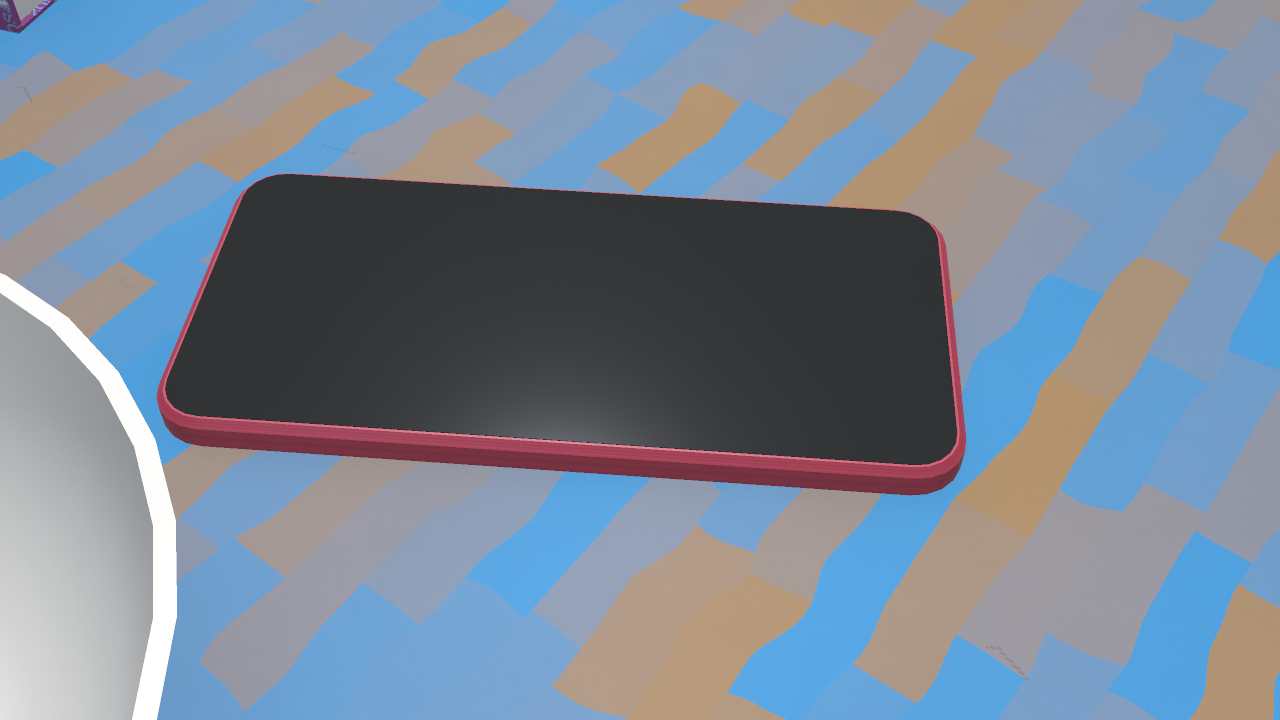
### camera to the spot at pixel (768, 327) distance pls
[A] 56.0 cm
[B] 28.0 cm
[B]

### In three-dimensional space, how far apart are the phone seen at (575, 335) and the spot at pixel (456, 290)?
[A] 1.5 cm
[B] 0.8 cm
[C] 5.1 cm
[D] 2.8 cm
[D]

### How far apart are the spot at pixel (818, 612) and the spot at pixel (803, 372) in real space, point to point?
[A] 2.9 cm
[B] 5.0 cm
[B]

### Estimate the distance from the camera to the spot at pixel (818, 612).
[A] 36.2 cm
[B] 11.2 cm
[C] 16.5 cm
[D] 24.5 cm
[D]

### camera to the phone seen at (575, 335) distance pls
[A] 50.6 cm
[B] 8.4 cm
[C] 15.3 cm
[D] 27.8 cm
[D]

